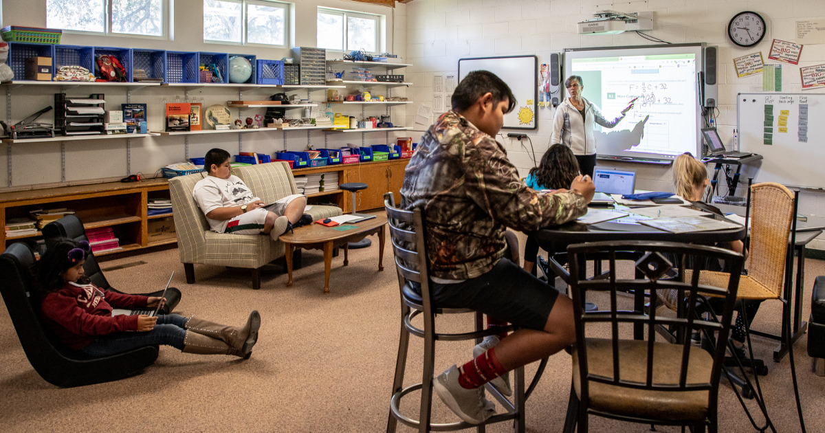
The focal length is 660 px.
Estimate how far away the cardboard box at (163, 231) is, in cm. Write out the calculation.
Edge pixels: (147, 231), (175, 226)
True span ≈ 24.1 cm
Apparent span = √((175 − 147)² + (231 − 226)²) = 28 px
Distance = focal length × true span / apparent span = 660 × 24.1 / 28 = 568.1 cm
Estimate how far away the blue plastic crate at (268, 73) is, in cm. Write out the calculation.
Edge pixels: (256, 71), (283, 71)
True span ≈ 27.2 cm
Apparent span = 283 − 256 = 27 px
Distance = focal length × true span / apparent span = 660 × 27.2 / 27 = 664.9 cm
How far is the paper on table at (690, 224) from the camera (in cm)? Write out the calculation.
Edge pixels: (639, 221), (741, 227)
True span ≈ 29.8 cm
Apparent span = √((741 − 639)² + (227 − 221)²) = 102 px
Distance = focal length × true span / apparent span = 660 × 29.8 / 102 = 192.8 cm
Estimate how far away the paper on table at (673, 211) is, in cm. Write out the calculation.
Edge pixels: (626, 210), (711, 213)
True span ≈ 28.2 cm
Apparent span = √((711 − 626)² + (213 − 210)²) = 85 px
Distance = focal length × true span / apparent span = 660 × 28.2 / 85 = 219.0 cm
